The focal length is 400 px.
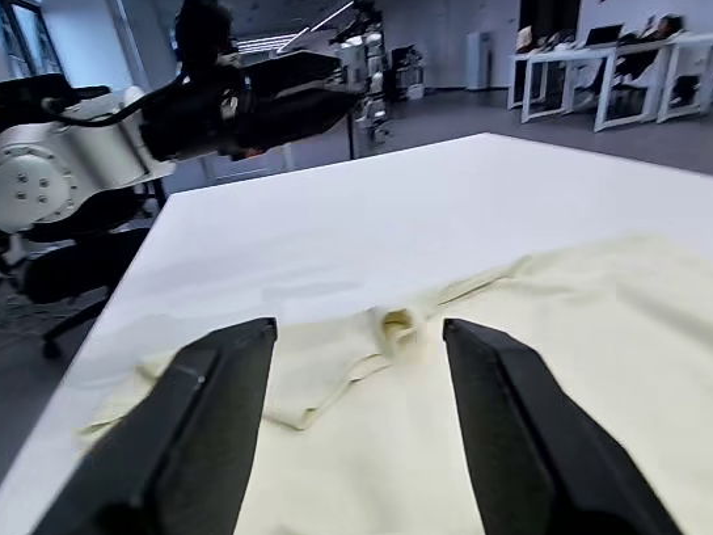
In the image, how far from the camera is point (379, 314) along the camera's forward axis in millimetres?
300

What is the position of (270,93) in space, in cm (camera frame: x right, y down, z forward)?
(-6.1, -12.3, 29.8)

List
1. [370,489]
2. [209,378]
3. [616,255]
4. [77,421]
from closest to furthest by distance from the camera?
[209,378] → [370,489] → [77,421] → [616,255]

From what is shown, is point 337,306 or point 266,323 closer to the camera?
point 266,323

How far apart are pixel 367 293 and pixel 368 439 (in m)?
0.159

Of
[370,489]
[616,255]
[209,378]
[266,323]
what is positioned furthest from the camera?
[616,255]

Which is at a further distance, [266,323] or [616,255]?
[616,255]

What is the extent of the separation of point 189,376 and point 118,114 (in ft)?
0.935

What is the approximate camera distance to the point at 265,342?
92mm

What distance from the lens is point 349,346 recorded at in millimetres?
271

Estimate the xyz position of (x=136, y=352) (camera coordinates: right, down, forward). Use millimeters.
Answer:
(-171, 66, 308)

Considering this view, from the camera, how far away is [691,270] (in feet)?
1.012

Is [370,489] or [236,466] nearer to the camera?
[236,466]

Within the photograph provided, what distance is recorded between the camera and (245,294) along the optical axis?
14.90 inches

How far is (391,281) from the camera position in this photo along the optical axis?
14.13 inches

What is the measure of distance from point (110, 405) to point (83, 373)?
0.183 ft

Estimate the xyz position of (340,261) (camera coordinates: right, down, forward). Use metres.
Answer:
(-0.017, -0.006, 0.420)

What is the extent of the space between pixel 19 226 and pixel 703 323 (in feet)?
1.544

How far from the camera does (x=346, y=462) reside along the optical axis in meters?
0.190

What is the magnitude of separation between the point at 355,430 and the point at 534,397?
0.536 ft

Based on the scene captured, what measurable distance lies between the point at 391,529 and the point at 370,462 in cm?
3.6

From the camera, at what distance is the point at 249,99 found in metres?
0.294

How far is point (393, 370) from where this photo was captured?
24.3 centimetres
